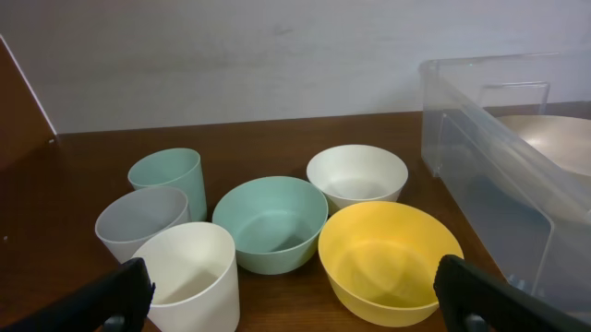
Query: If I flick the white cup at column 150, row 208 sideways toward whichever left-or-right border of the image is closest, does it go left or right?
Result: Left
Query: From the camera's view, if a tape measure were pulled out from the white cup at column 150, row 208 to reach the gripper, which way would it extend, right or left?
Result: Right
